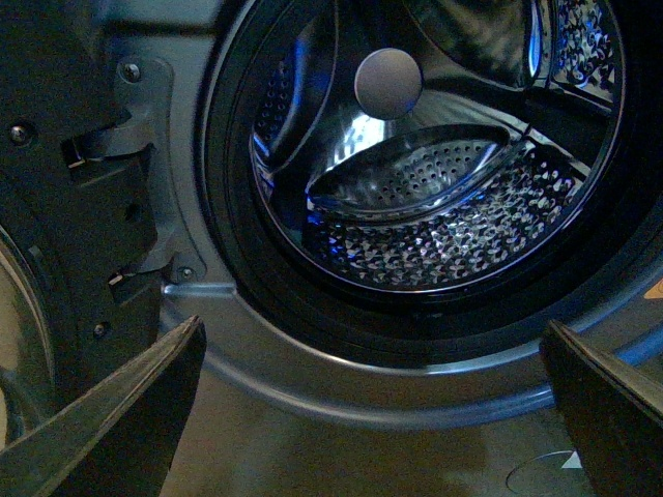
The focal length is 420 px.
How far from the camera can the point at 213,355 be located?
36.3 centimetres

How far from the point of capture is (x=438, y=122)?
28.42 inches

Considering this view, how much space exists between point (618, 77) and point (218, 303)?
36.8cm

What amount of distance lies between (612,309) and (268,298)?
0.993 ft

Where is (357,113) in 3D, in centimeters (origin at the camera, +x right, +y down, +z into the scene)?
(4.5, -23.7, 69.4)

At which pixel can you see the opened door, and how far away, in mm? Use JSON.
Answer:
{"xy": [21, 343], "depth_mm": 188}

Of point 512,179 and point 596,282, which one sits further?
point 512,179

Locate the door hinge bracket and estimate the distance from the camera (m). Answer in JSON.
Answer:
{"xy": [105, 155], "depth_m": 0.232}

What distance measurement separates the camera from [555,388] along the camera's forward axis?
0.299ft

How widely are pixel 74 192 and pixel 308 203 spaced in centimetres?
56.0

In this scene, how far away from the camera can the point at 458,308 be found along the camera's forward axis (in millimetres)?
442

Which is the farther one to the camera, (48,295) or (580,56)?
(580,56)

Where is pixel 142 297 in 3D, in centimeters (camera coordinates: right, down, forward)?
(-12.7, 2.9, 27.6)

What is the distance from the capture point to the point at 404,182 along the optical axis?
762 mm

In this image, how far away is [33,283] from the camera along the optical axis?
0.194 meters

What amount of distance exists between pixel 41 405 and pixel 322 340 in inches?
8.85

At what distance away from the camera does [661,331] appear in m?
0.376

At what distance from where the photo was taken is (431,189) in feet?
2.507

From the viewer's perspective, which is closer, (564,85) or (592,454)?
(592,454)
